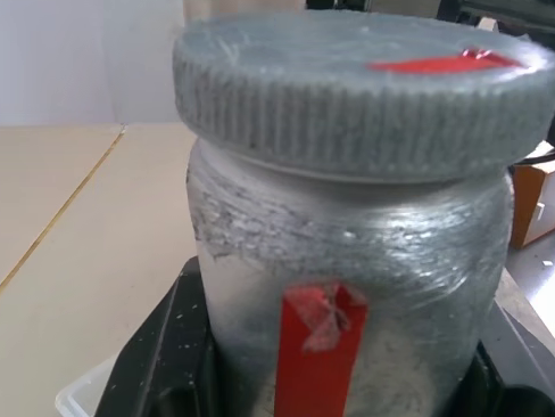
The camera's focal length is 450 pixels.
In this picture, how far from the camera is pixel (464, 210)? Tell me briefly.
=> It's roughly 5.4 cm from the lens.
what depth is pixel (131, 344) at
Tell me briefly.
=> Roughly 6.4 cm from the viewpoint.
Work out how far pixel (331, 121) is from the camera's viewpoint. Tell me briefly.
=> The camera is 5.0 cm from pixel (331, 121).
Is pixel (180, 308) at a shallower depth than pixel (80, 416)?
=> Yes.
Let me check the distance from pixel (249, 299) to pixel (180, 308). Tell me briefly.
=> ~1.7 cm
For this image, determine the depth of pixel (249, 299). Tell me briefly.
=> 5.7 cm or so.
